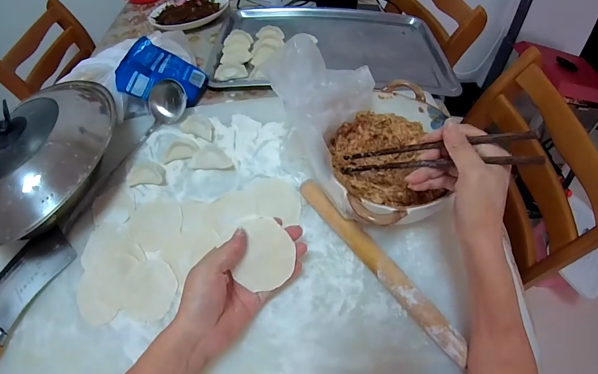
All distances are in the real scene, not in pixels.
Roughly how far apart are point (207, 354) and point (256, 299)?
77mm

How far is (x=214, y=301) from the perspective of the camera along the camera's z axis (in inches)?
10.87

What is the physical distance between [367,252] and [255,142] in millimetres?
227

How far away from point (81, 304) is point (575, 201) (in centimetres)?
153.3

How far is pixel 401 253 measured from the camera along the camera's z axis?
38.6 cm

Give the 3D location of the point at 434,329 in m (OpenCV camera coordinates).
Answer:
(0.142, 0.144, 0.313)

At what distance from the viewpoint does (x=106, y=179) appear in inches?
17.51

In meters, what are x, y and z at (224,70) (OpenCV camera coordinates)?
(-0.135, -0.219, 0.603)

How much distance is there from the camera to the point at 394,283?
1.126 feet

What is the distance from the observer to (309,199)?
16.36 inches

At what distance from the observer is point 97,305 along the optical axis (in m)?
0.336

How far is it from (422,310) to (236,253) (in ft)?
0.651

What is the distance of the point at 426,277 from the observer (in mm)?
370

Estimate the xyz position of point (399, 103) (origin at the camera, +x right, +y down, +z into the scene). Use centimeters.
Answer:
(13.7, -11.8, 45.3)

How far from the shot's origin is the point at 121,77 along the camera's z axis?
1.583 feet

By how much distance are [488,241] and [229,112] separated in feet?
1.369

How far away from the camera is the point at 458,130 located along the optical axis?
0.281 m
